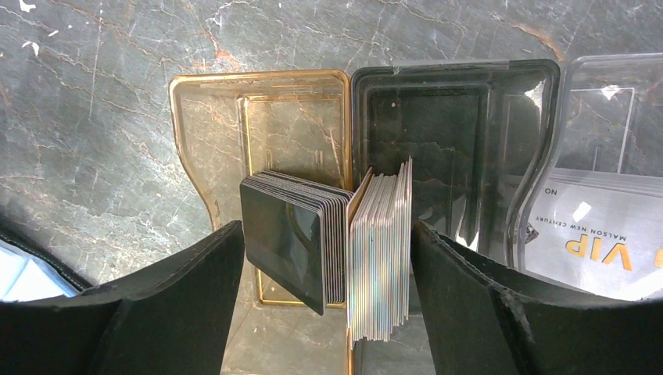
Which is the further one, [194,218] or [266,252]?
[194,218]

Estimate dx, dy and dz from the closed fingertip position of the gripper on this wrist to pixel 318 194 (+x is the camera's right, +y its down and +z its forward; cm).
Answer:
(-0.4, -1.4, 1.4)

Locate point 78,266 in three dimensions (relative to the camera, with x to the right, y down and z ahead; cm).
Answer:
(-19.4, 6.0, 25.9)

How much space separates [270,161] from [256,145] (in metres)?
0.014

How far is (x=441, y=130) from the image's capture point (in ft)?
0.660

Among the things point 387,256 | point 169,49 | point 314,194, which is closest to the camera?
point 387,256

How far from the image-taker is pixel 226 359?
263 mm

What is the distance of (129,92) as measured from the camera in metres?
0.220

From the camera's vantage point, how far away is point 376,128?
20.6 centimetres

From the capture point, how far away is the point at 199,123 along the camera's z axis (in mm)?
219

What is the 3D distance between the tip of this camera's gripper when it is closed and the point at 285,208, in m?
0.022

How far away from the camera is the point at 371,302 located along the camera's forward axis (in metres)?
0.136

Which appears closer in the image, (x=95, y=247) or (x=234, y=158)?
(x=234, y=158)

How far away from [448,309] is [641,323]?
0.061 meters

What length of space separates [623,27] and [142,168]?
0.976ft

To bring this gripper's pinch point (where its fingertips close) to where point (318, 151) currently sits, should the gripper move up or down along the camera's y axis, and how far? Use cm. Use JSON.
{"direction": "up", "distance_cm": 4.0}

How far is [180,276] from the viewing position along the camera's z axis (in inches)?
3.39

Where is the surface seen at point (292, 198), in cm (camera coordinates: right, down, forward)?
(-1.8, 0.4, 16.2)

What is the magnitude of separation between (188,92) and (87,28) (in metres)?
0.076

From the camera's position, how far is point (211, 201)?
0.231 metres

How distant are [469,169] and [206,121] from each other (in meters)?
0.168

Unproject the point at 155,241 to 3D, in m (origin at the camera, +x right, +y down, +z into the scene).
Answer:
(-0.126, 0.039, 0.245)

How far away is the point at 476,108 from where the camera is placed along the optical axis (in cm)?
19.6

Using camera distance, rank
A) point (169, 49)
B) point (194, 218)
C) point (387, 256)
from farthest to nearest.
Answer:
point (194, 218) → point (169, 49) → point (387, 256)

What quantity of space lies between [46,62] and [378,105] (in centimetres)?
22.1

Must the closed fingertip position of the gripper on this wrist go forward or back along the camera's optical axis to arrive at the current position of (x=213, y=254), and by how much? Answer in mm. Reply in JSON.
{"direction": "back", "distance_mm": 42}

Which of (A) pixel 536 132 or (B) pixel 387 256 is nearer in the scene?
(B) pixel 387 256
